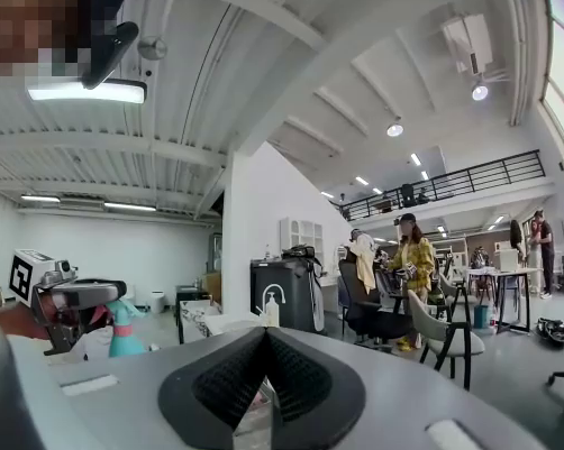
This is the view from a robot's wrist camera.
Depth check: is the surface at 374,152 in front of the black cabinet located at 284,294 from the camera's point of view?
No
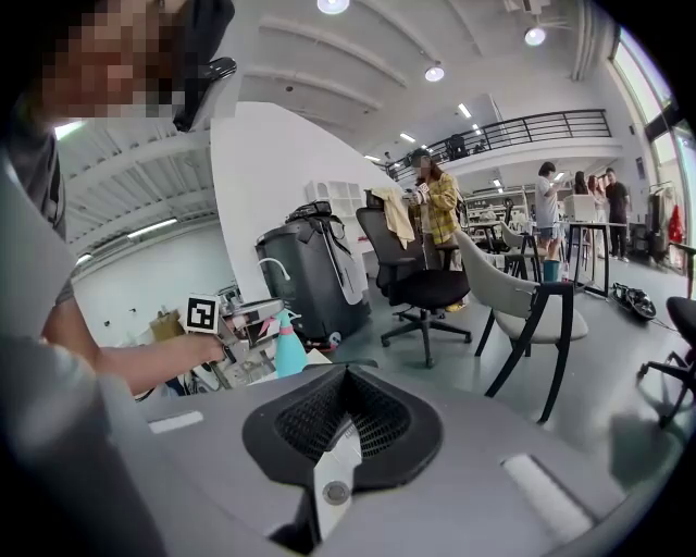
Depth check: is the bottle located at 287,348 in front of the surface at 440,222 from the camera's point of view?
Yes
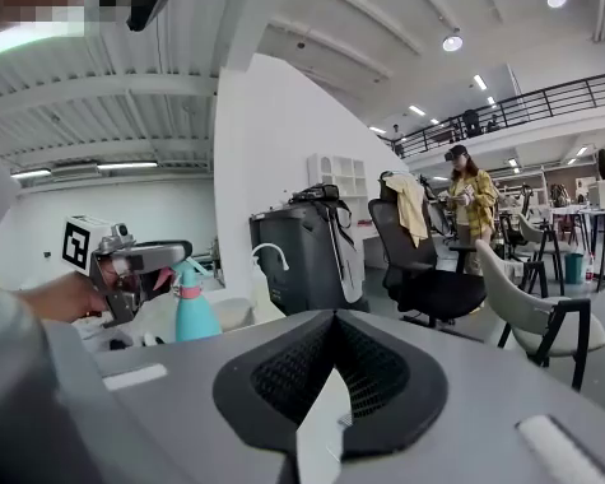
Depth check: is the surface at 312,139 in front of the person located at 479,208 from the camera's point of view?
No
